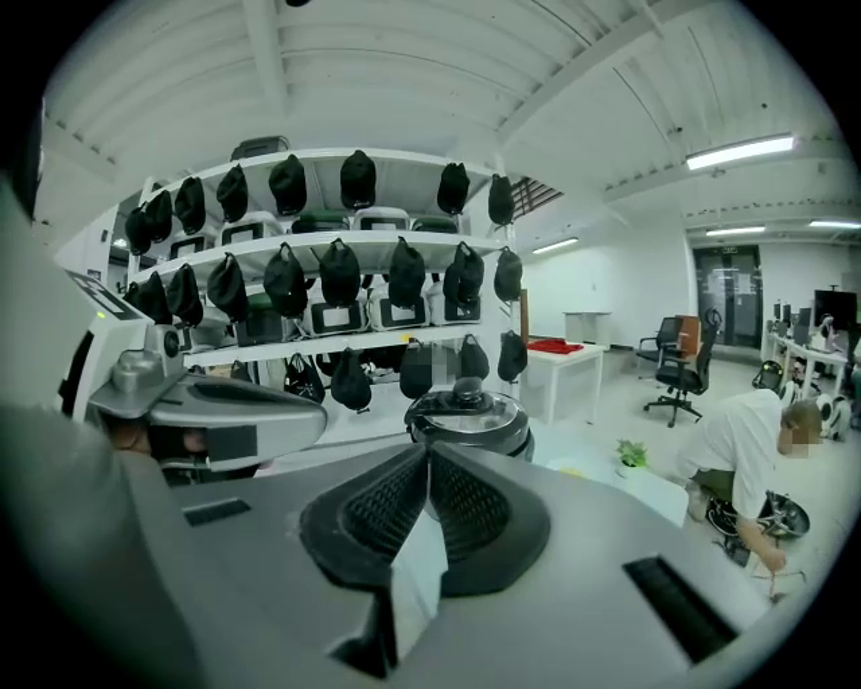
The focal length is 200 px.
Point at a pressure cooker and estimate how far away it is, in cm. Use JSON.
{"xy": [464, 415], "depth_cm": 36.0}
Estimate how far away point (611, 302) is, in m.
3.035
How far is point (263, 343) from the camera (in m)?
0.773
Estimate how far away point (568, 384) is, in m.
2.556
